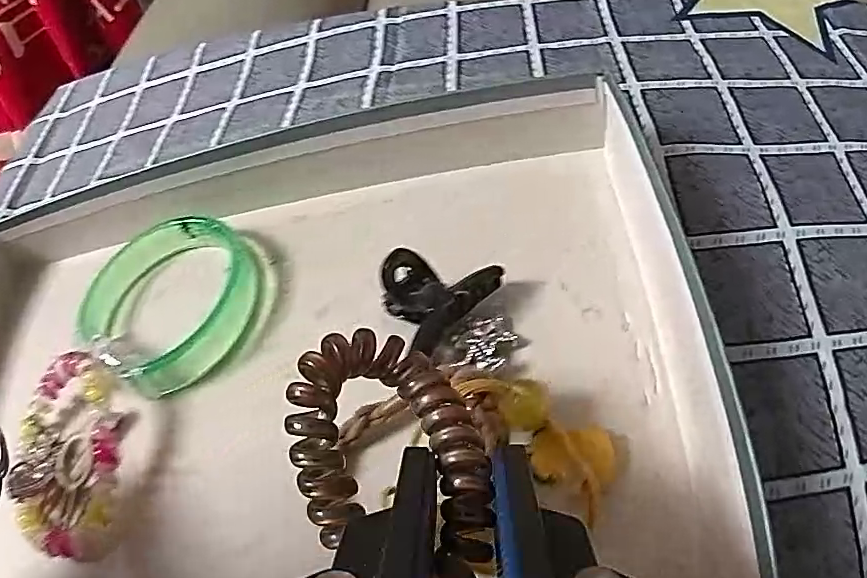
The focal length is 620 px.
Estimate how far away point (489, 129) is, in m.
0.213
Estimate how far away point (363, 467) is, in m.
0.169
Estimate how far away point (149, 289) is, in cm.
22.4
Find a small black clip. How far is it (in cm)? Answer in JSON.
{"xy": [416, 295], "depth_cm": 17.8}
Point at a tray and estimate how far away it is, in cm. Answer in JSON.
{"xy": [538, 178], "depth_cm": 21.9}
